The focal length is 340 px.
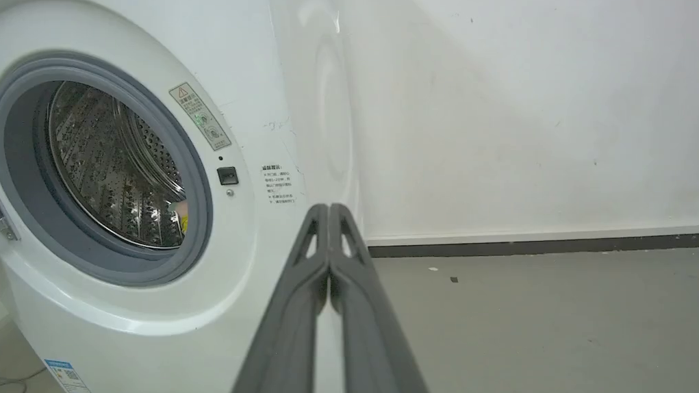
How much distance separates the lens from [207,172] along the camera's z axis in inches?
15.64

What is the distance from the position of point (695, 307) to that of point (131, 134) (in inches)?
52.90

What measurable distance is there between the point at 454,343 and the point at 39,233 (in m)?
0.79

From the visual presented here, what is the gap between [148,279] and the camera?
487 millimetres

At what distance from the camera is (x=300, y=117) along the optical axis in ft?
1.19

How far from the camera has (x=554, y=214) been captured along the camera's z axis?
896 millimetres

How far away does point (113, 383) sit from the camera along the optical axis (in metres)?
0.59

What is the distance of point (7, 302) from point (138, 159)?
1.371 ft

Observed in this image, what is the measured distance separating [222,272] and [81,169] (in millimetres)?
483

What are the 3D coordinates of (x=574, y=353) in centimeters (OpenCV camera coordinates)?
(43.3, 30.3, 67.0)

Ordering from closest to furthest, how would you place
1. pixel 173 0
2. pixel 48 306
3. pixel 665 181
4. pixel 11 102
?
1. pixel 173 0
2. pixel 11 102
3. pixel 48 306
4. pixel 665 181

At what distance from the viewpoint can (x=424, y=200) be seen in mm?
920

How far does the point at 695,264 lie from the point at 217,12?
1.14 meters

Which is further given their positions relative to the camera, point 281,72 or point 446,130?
point 446,130

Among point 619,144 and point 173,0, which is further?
point 619,144

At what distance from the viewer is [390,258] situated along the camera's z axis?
3.322ft

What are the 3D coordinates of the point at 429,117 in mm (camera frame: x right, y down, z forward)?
(192, -192, 831)

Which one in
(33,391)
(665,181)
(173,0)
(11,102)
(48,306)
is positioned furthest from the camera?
(665,181)

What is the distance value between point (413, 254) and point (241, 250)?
64.9cm

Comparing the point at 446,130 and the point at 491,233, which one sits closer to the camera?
the point at 446,130

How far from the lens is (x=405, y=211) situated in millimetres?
940

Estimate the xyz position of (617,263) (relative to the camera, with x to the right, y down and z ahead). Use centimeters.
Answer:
(67.0, 16.7, 87.4)

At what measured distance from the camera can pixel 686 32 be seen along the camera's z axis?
2.314ft
